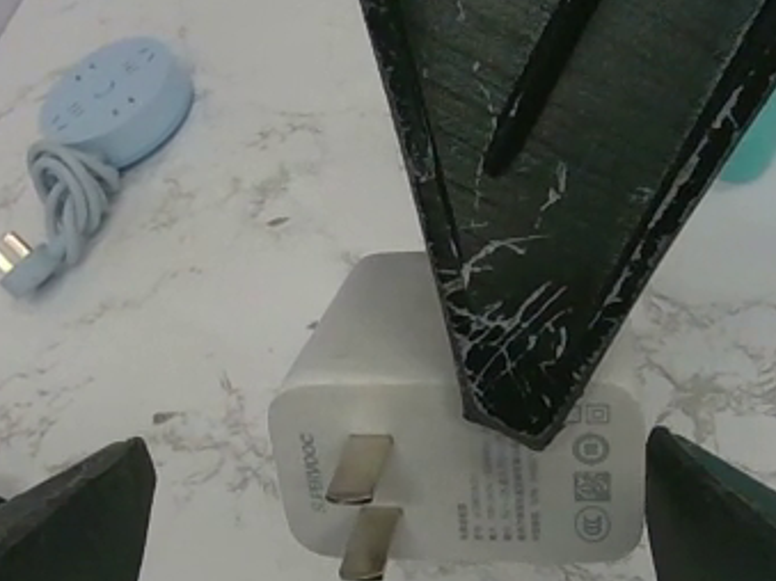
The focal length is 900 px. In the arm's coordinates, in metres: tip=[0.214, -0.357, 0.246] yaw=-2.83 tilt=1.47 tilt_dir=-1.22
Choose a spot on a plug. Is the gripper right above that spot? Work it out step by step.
Plug: at (388, 476)
Where the gripper would land: (394, 460)
Offset right in the image ≈ 0.006 m
Offset up in the image ≈ -0.011 m
Image right, in the arm's axes = (cos(yaw), sin(yaw)) = (cos(-2.83), sin(-2.83)) = (-0.952, -0.307)
Image up, in the arm's axes = (-sin(yaw), cos(yaw)) = (0.307, -0.952)
Move = offset right · image right + offset up · image up = 0.006 · (-0.952, -0.307) + (-0.011) · (0.307, -0.952) = (-0.009, 0.009) m
Target = tip + move = (0.214, -0.357) + (-0.009, 0.009) = (0.205, -0.348) m
Distance to move = √((-0.009)² + 0.009²) = 0.013 m
Lined up (within 0.02 m)? 0.013 < 0.02, so yes
